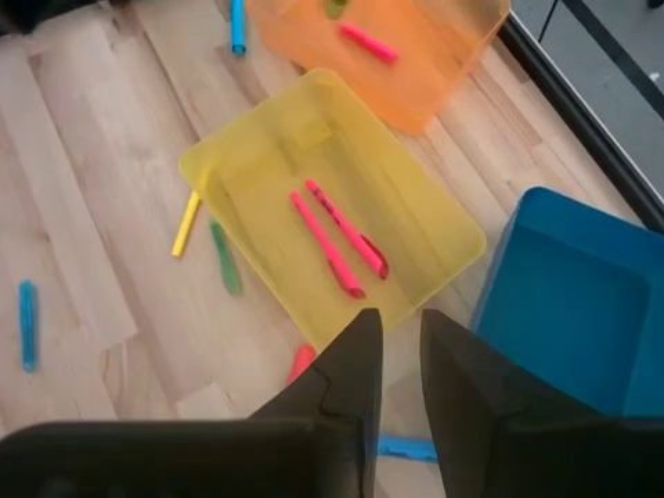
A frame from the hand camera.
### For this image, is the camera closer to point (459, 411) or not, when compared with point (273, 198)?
Yes

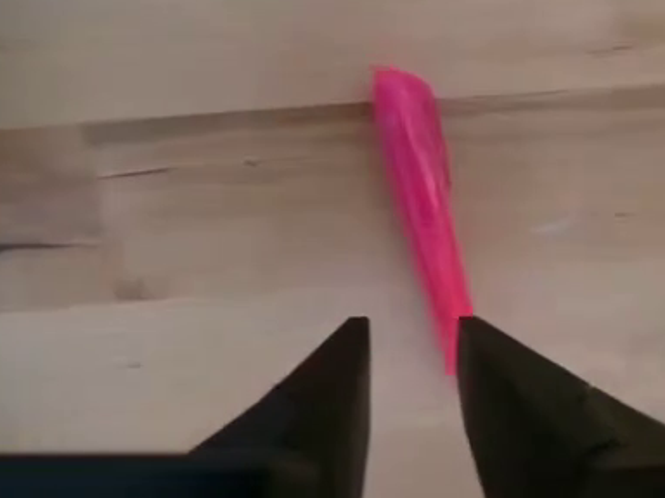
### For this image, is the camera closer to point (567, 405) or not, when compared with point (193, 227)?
Yes

